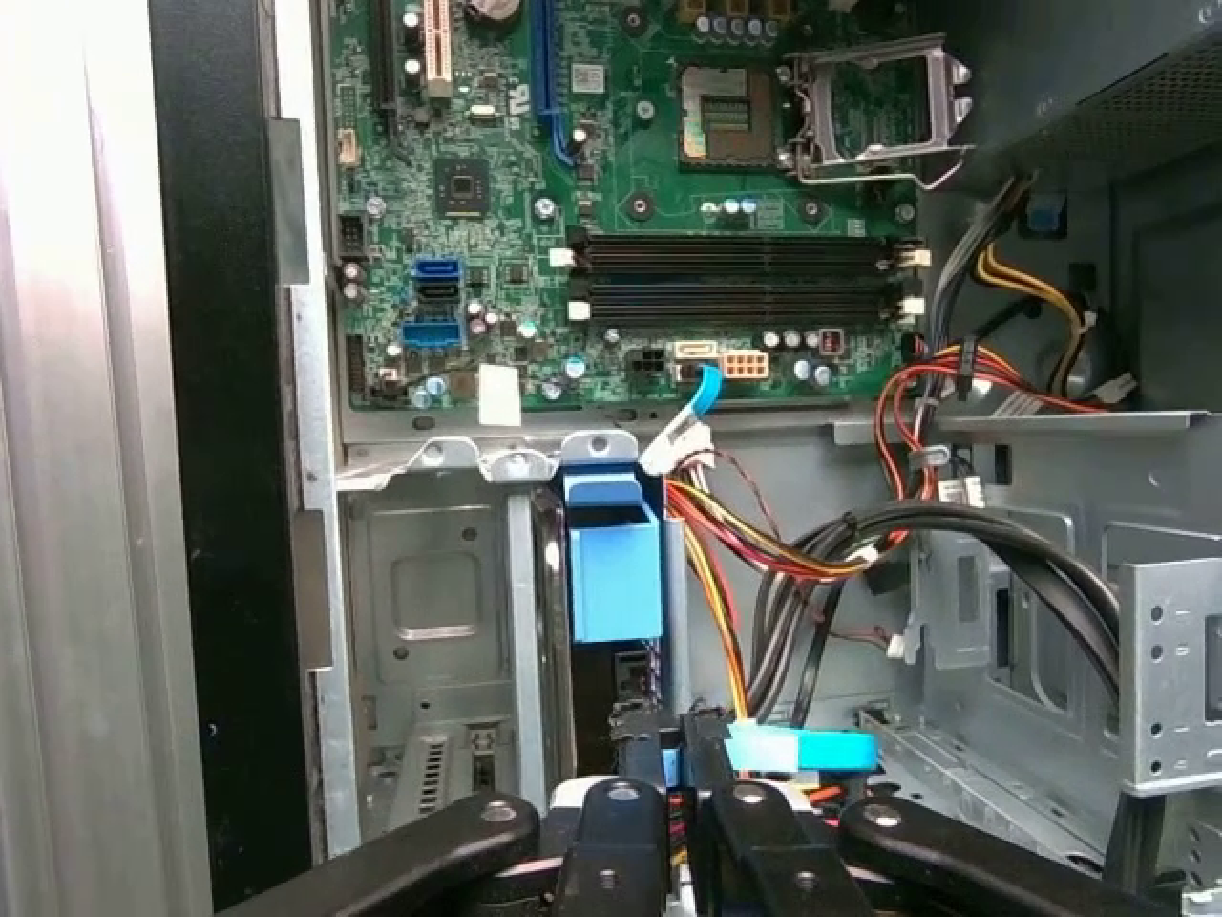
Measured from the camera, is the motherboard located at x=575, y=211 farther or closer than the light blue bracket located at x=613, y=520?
farther
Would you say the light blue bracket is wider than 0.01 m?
Yes.
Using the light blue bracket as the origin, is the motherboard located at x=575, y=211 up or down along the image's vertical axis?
up
